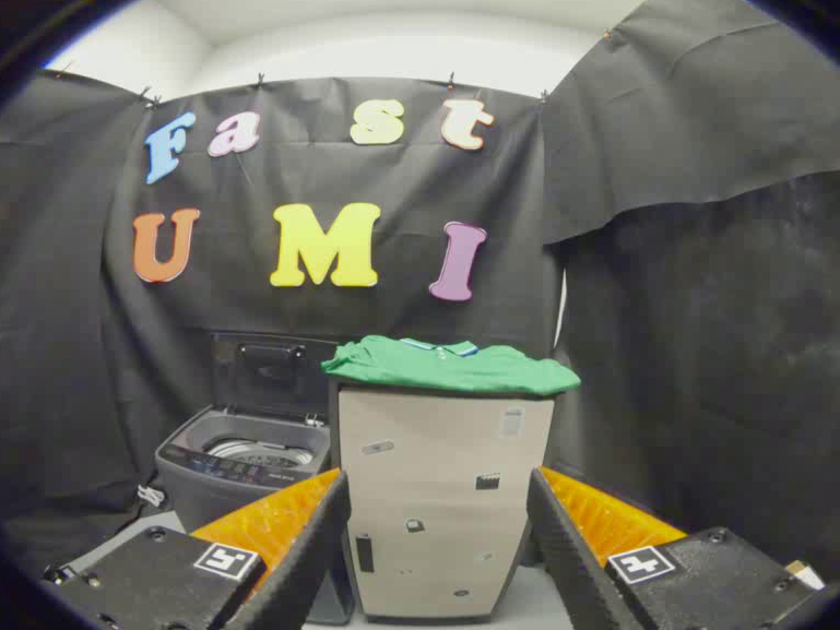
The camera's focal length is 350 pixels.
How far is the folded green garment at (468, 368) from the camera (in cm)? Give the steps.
True size ≈ 41.8 cm
Opposite edges: (333, 358), (578, 377)
Size in pixels = √((578 − 333)² + (377 − 358)²) = 246 px
Depth = focal length × true size ÷ size in pixels = 350 × 41.8 ÷ 246 = 59.5 cm
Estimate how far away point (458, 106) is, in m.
1.071
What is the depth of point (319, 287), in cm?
109.0
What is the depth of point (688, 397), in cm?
60.4
